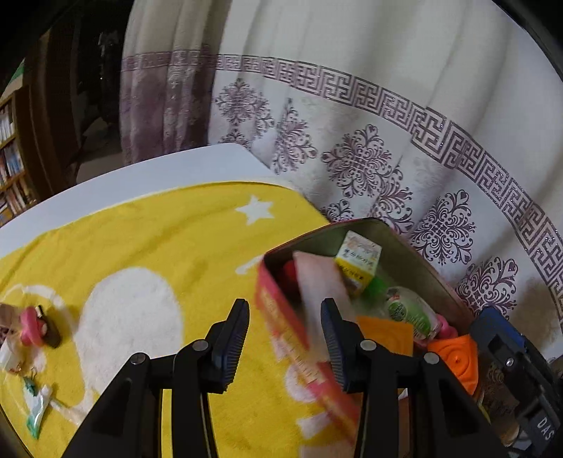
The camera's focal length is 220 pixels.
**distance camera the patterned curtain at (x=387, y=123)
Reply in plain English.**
The z-distance from the camera to the patterned curtain at (x=387, y=123) is 26.7 cm.

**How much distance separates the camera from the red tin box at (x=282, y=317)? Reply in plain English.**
In camera coordinates, the red tin box at (x=282, y=317) has a depth of 16.1 cm.

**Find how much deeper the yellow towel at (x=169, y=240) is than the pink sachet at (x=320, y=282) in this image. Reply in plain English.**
Along the optical axis, the yellow towel at (x=169, y=240) is offset behind the pink sachet at (x=320, y=282) by 7.1 cm.

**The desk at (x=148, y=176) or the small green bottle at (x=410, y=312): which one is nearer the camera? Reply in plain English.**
Comparing the desk at (x=148, y=176) and the small green bottle at (x=410, y=312), the smaller distance from the camera belongs to the small green bottle.

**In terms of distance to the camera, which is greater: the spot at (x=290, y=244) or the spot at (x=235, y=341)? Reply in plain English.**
Of the pair the spot at (x=290, y=244) and the spot at (x=235, y=341), the one farther out is the spot at (x=290, y=244).

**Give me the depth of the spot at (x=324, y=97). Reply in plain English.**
The spot at (x=324, y=97) is at a depth of 25.4 cm.

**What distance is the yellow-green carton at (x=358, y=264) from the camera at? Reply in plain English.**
The distance between the lens and the yellow-green carton at (x=358, y=264) is 20.8 cm.

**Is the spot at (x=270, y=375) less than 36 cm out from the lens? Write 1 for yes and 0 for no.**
1

